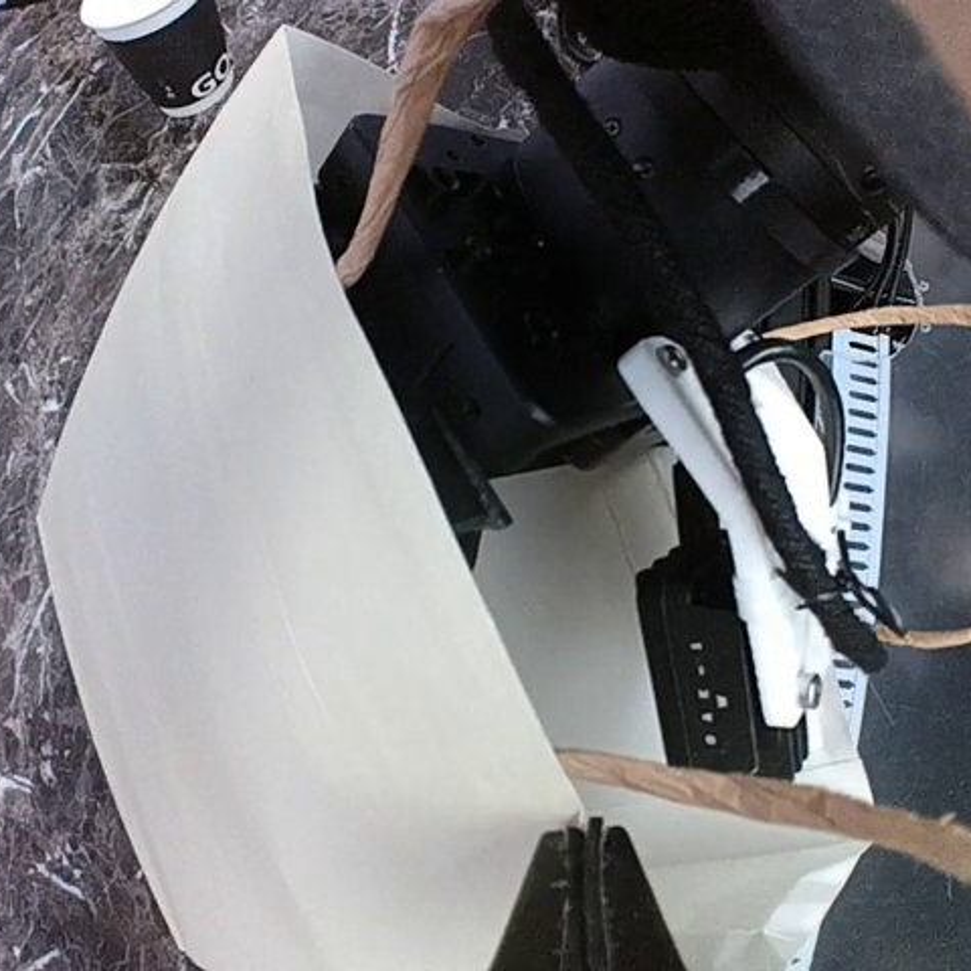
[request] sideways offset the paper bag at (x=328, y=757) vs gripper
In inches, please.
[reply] For the fingers to line up with the paper bag at (x=328, y=757), the hand should shift 1.8 in to the left.
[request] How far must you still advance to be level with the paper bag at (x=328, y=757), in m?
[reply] Projected onto the approach axis, the distance from the fingertips to the paper bag at (x=328, y=757) comes to 0.021 m.
